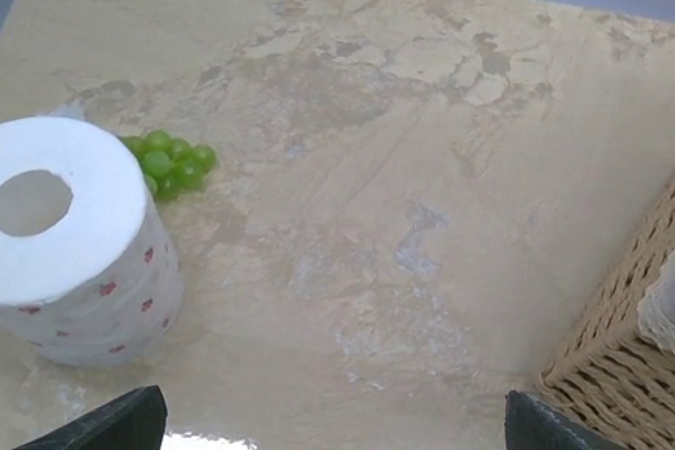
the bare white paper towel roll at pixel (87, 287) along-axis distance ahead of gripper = 12.0cm.
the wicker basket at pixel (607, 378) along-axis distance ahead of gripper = 11.1cm.
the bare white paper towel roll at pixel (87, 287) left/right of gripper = Left.
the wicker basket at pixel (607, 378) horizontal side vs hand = Right.
